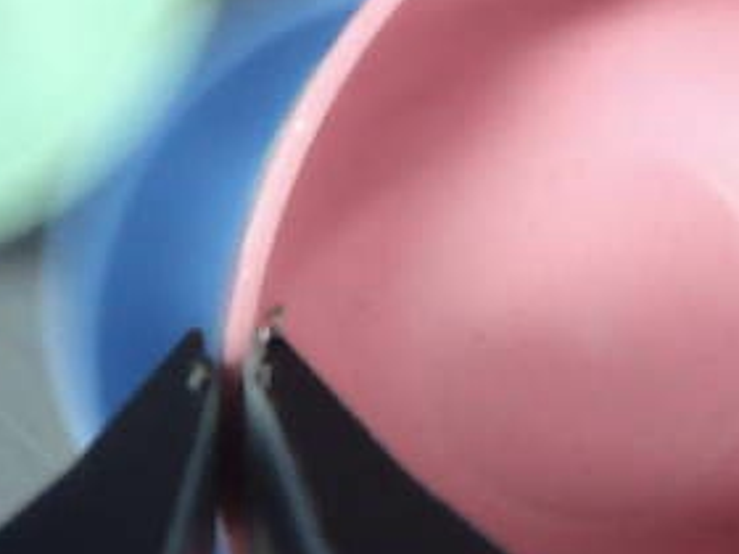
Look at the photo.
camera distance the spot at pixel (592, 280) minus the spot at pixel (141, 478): 8.5 cm
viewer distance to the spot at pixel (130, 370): 24.6 cm
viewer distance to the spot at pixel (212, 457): 11.1 cm
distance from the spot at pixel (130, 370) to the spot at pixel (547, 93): 11.5 cm
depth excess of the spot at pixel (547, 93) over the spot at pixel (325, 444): 6.7 cm
